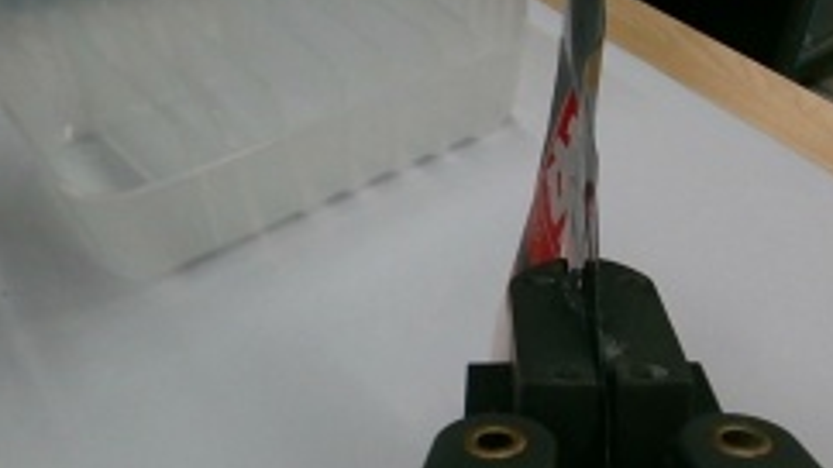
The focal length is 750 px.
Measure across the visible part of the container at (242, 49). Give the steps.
Actual size ≈ 24.5 cm
Opposite edges: (16, 120), (526, 18)
Apparent size = sqrt((526 - 16)^2 + (120 - 18)^2) = 520 px
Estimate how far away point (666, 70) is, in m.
0.488
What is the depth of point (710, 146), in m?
0.397
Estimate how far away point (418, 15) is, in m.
0.399
